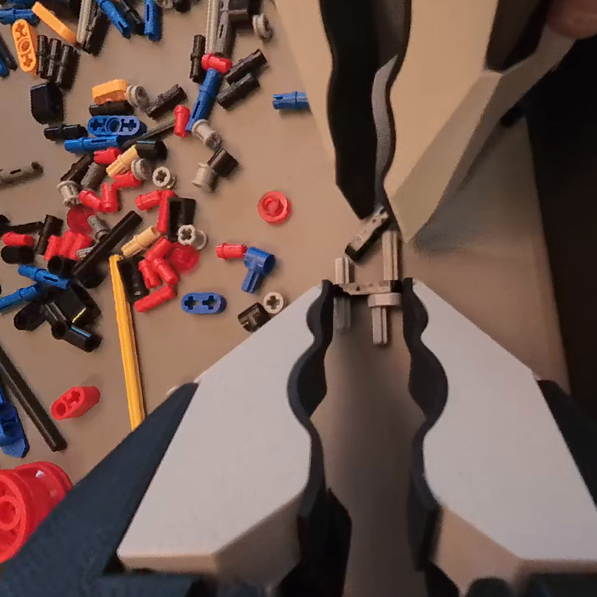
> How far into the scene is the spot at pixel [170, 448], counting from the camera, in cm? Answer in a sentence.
The distance from the camera to the spot at pixel [170, 448] is 8.2 cm.
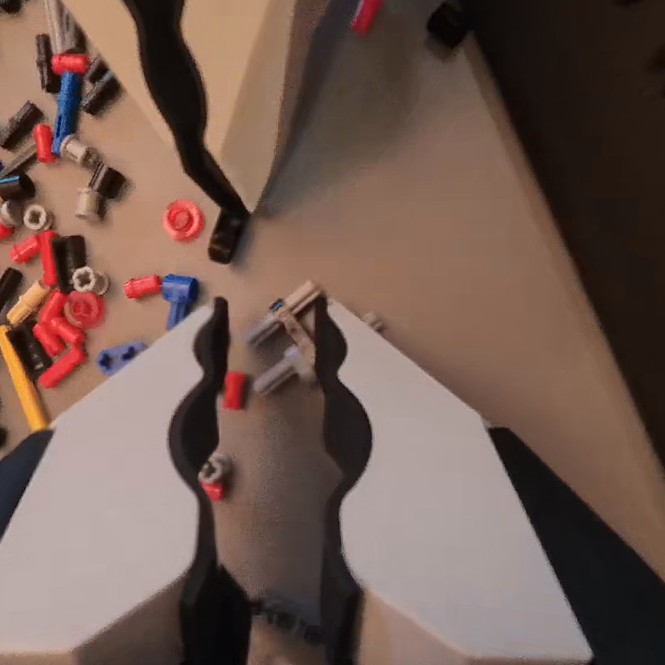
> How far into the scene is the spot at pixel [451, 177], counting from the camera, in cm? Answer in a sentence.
The distance from the camera to the spot at pixel [451, 177] is 16.0 cm.
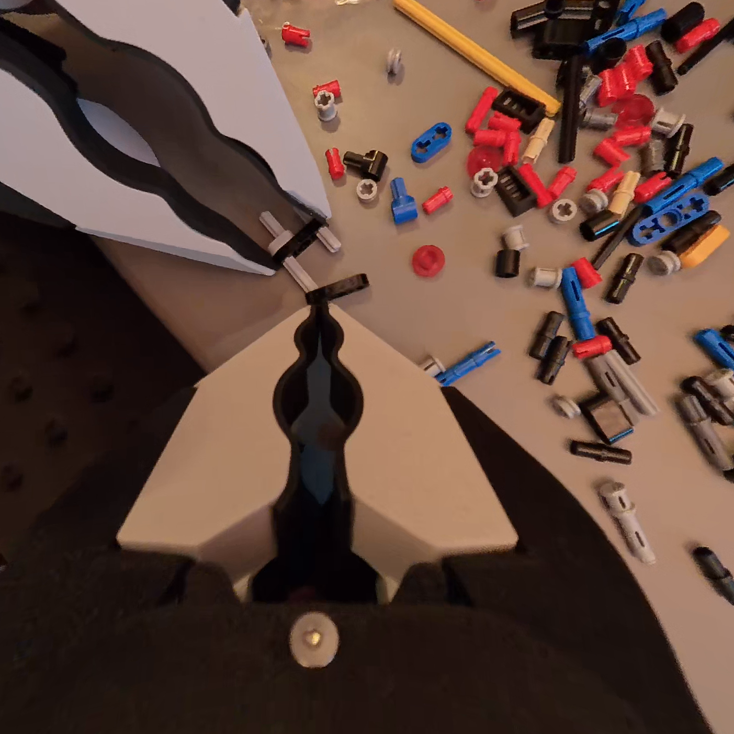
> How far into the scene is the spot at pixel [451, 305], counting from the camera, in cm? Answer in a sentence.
The distance from the camera to the spot at pixel [451, 305] is 15.2 cm.
